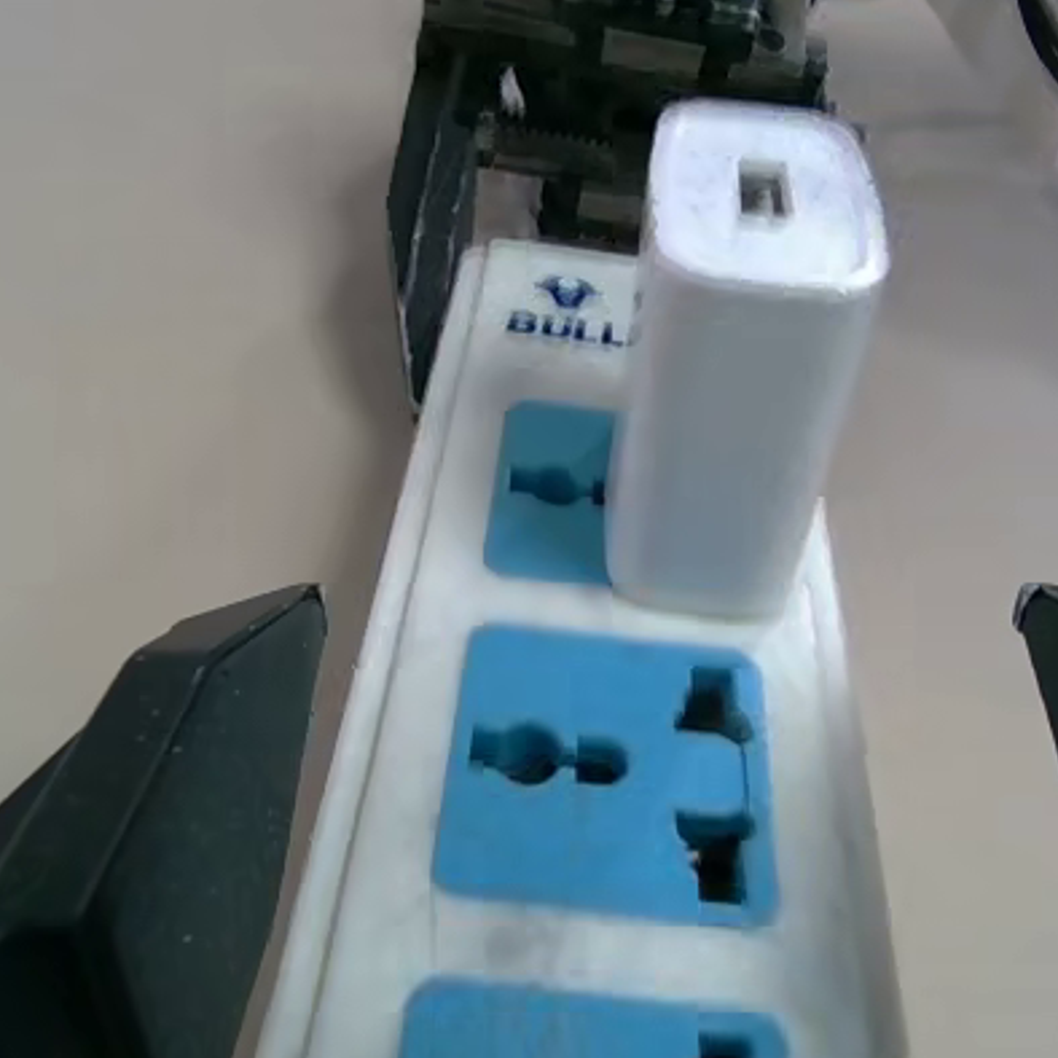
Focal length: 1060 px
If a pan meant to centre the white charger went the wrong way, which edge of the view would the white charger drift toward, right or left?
right
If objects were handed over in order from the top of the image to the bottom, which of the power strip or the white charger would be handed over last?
the power strip
